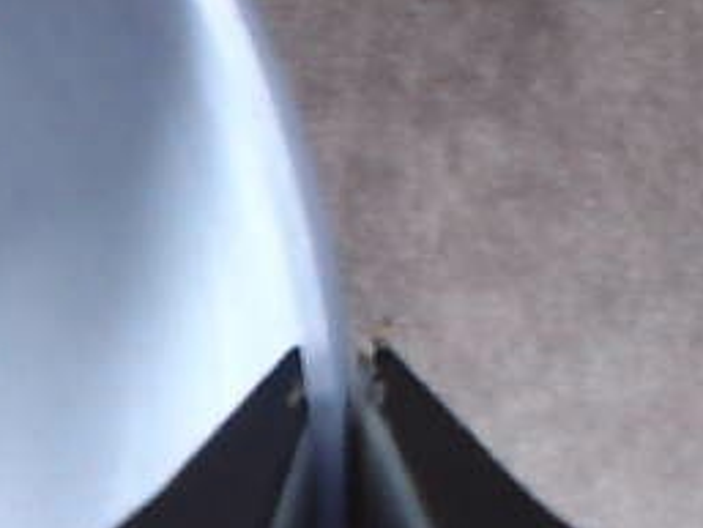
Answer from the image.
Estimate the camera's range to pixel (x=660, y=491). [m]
0.23 m.
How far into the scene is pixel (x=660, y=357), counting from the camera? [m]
0.22 m.
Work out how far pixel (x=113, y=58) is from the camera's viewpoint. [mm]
156 mm.
